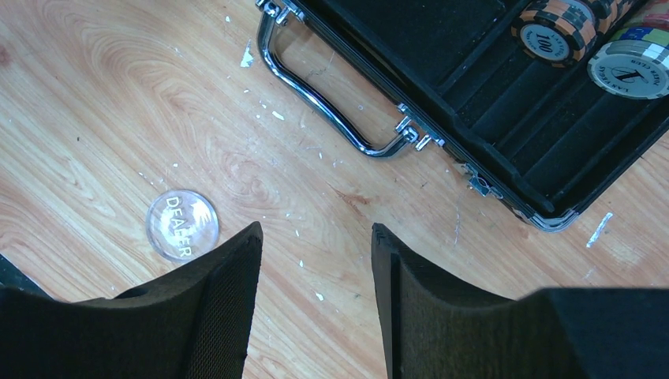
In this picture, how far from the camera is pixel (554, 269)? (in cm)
22.1cm
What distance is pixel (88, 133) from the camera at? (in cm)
23.4cm
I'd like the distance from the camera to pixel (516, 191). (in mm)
185mm
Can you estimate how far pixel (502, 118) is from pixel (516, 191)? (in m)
0.048m
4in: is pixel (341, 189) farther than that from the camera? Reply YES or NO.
YES
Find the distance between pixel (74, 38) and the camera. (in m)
0.228m
